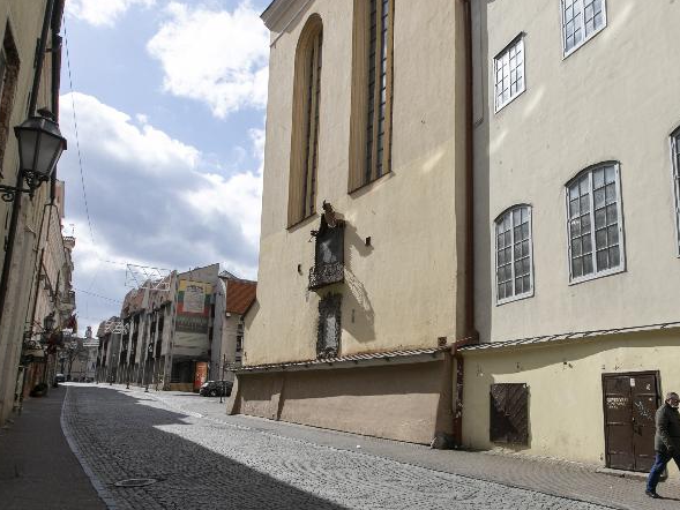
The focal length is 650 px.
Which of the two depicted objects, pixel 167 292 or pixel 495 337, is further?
pixel 167 292

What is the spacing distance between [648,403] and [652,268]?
2.32 m

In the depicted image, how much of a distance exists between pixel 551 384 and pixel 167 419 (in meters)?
14.7

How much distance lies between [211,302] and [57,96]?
47492 millimetres

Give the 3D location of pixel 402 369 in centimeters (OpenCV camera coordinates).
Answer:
(173, 316, 1772)

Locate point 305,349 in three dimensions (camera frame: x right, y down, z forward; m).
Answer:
(-1.25, 3.47, 23.93)

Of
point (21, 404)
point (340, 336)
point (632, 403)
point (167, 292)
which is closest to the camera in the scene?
point (632, 403)

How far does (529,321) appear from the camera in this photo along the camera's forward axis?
13.9m

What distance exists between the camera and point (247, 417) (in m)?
26.5

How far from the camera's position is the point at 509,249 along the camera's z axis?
49.3ft

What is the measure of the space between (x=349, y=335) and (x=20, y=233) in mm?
10375

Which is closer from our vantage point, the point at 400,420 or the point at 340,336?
the point at 400,420

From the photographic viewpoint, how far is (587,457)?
11.7 m

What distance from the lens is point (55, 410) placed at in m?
26.4

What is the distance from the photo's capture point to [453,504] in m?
8.16

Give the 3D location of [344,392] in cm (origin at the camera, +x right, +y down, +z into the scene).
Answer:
(16, 437, 2048)

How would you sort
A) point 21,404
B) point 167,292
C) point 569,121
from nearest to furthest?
point 569,121
point 21,404
point 167,292

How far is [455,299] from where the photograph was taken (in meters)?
16.2

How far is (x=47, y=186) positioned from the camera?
2578 centimetres

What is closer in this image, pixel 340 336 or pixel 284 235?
pixel 340 336

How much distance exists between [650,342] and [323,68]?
1912 centimetres

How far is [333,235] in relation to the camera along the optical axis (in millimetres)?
23019

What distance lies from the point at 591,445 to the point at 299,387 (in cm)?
1354
